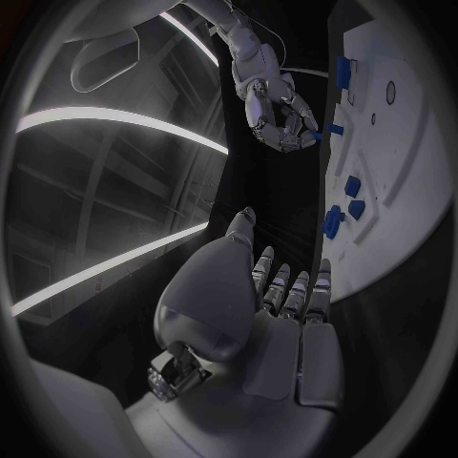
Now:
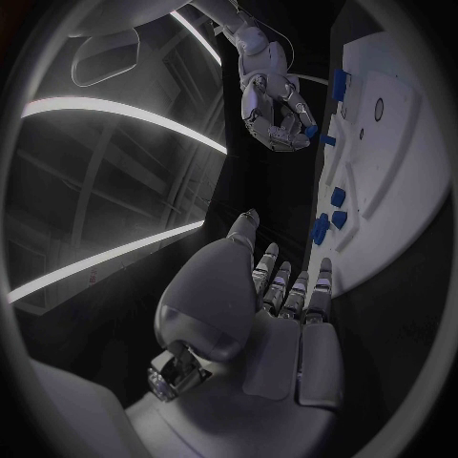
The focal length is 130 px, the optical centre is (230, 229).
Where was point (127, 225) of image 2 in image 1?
[131, 231]
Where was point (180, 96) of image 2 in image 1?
[179, 100]
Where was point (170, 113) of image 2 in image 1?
[169, 116]
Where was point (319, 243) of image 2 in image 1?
[332, 237]
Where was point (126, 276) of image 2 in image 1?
[131, 282]
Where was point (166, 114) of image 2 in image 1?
[165, 119]
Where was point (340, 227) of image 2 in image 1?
[357, 217]
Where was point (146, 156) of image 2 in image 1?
[147, 161]
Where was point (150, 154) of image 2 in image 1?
[151, 159]
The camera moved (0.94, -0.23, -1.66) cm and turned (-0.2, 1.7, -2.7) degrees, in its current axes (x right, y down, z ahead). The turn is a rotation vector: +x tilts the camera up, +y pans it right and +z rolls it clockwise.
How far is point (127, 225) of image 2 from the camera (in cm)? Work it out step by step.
Same point in image 1: (131, 231)
Lens distortion: too large to triangulate
Depth ≈ 188.1 cm
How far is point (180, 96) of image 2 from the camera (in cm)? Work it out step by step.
Same point in image 1: (179, 100)
Lens distortion: too large to triangulate
Depth ≈ 200.4 cm
